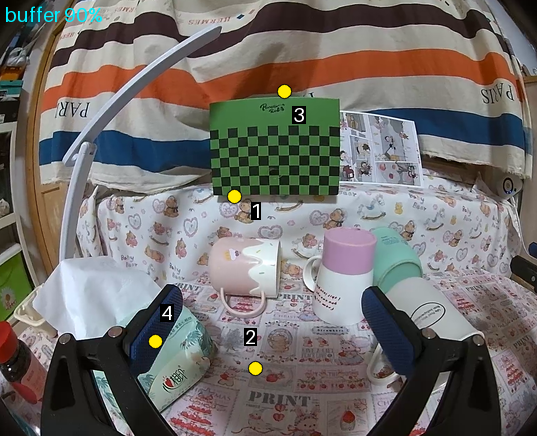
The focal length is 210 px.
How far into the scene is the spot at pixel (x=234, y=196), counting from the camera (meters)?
0.309 meters
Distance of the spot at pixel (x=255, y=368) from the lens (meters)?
0.173 meters
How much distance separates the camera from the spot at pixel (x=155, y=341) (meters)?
0.071 meters
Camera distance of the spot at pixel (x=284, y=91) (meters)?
0.356 meters
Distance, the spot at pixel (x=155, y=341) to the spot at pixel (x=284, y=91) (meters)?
0.417 meters
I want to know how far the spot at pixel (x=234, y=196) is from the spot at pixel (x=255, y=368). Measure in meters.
0.228 meters
